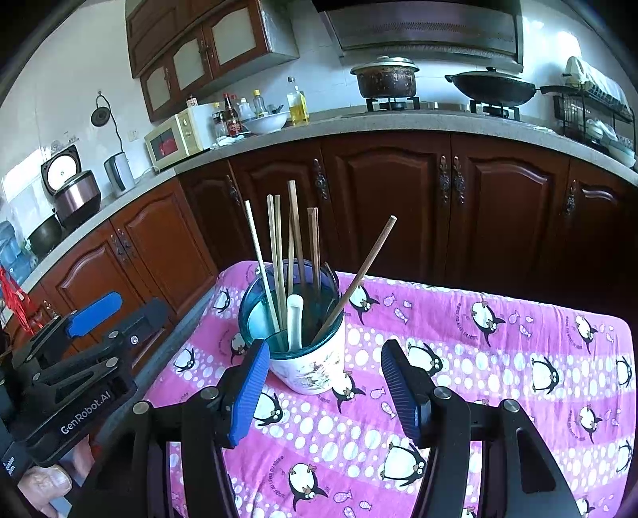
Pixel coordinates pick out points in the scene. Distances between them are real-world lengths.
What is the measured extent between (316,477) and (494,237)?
78.2cm

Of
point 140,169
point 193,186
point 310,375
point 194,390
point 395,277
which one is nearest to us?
point 310,375

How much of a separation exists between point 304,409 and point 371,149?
0.673 m

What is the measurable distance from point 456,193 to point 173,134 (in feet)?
4.654

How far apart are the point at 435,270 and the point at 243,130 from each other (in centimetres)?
109.9

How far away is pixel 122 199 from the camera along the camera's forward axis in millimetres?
748

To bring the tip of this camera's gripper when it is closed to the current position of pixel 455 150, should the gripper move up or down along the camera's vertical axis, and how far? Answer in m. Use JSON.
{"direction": "up", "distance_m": 0.400}

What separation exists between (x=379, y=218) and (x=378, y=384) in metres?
0.604

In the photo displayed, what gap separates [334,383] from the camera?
305 mm

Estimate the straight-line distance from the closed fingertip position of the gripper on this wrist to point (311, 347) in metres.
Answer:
0.103

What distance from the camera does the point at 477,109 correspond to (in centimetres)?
59.6

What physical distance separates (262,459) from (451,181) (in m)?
0.761

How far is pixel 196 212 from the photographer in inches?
43.63

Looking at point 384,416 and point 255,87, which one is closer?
point 384,416

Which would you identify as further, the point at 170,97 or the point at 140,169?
the point at 140,169

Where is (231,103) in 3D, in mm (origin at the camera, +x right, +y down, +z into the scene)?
(-458, -912, 941)

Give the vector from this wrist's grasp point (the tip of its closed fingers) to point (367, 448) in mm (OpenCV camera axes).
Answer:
(51, 152, 102)

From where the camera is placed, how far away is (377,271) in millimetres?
927

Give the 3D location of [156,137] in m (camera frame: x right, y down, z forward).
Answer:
(-1.014, -0.893, 1.053)

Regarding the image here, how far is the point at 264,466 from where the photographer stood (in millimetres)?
227

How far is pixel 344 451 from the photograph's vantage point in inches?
9.20

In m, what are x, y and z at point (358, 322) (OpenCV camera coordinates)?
(0.056, 0.059, 0.364)

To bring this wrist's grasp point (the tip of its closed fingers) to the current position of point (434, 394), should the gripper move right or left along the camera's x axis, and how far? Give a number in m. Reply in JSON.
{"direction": "right", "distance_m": 0.038}

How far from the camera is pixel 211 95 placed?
1.154 m

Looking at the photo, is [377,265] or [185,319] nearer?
[377,265]

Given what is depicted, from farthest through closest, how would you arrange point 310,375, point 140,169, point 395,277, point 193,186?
point 140,169 → point 193,186 → point 395,277 → point 310,375

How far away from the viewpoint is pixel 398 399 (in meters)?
0.089
